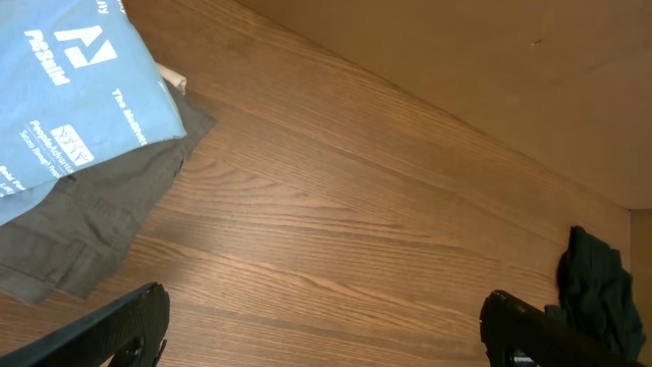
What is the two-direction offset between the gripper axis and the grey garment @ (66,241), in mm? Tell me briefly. The gripper should go 263mm to the left and 125mm down.
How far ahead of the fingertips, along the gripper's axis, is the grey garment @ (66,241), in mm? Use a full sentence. In the gripper's forward direction, the gap from the tips to the grey garment @ (66,241) measures 200mm.
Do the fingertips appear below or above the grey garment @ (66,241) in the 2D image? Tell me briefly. In the 2D image, the fingertips are below the grey garment @ (66,241).
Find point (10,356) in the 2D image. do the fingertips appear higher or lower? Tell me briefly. The fingertips are higher in the 2D image.
